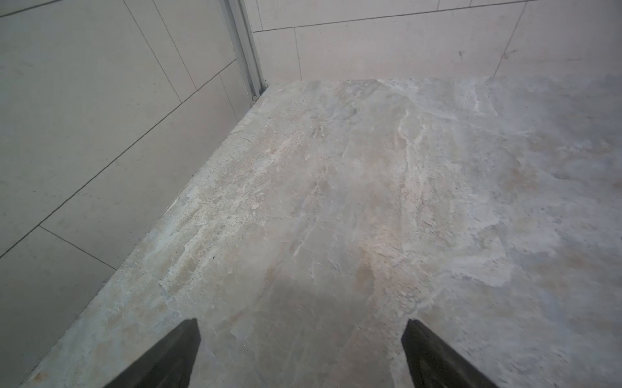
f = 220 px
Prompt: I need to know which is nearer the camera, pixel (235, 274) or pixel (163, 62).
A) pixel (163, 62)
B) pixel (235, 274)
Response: B

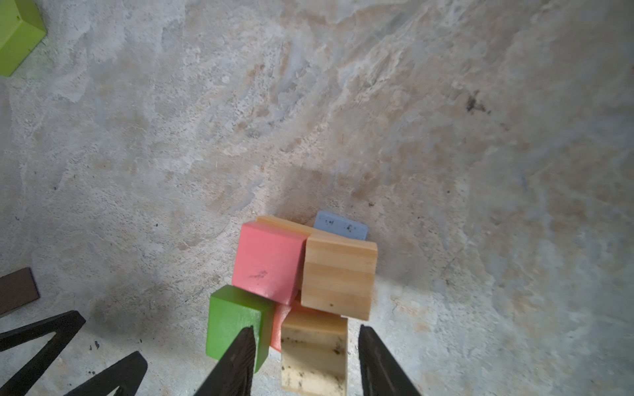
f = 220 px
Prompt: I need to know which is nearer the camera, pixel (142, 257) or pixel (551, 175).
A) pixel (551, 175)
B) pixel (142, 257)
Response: A

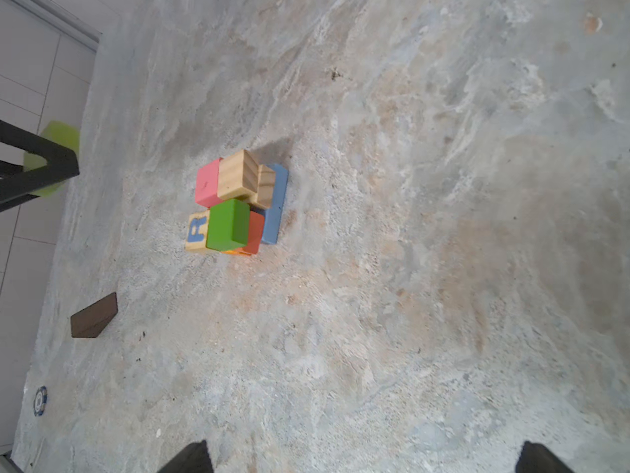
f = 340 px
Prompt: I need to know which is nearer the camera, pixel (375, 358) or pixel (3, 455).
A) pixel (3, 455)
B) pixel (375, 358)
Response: B

